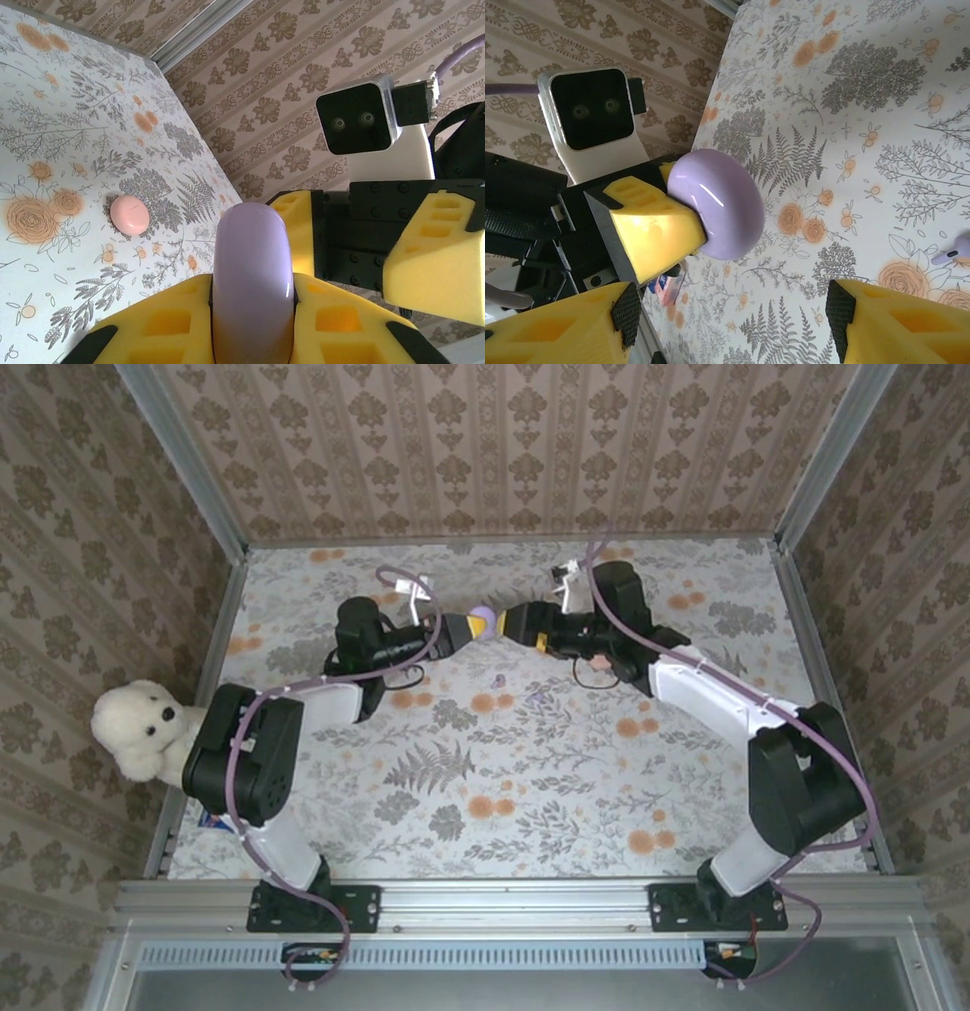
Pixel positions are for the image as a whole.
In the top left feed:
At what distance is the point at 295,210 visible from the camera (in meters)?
0.176

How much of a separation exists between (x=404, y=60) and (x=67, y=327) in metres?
0.747

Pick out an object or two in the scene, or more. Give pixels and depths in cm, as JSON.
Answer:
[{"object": "case", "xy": [251, 281], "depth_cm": 6.9}]

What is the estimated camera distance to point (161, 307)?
7.2 centimetres

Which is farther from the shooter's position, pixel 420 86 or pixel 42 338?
pixel 42 338

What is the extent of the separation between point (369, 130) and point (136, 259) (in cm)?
28.1

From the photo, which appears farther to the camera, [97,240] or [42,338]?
[97,240]

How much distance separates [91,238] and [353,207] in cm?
25.3

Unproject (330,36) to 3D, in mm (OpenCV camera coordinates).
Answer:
(194, -332, 668)

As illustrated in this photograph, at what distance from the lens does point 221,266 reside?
0.239 ft

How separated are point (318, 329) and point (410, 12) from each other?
30.03 inches

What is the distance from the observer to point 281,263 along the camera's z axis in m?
0.071

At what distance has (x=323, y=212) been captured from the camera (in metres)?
0.203

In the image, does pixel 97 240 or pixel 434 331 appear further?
pixel 434 331

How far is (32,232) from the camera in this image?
9.85 inches

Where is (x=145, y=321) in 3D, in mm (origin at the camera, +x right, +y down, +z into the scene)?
(-24, 33, 70)

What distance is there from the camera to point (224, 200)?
62.7 cm

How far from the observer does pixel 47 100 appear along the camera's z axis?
342 mm
